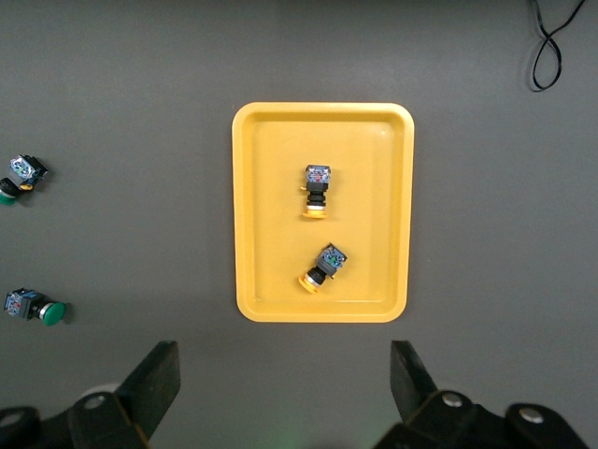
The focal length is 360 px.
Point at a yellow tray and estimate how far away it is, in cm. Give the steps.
Position in the image: (364, 139)
Opposite edges: (323, 103), (323, 321)
Span in the image = 321 - 103 = 218 px
Physical span ≈ 32.9 cm
Distance from the camera = focal length * physical span / span in the image = 360 * 32.9 / 218 = 54.3 cm
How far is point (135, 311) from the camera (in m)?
0.60
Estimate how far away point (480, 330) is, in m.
0.60
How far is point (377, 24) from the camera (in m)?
0.53
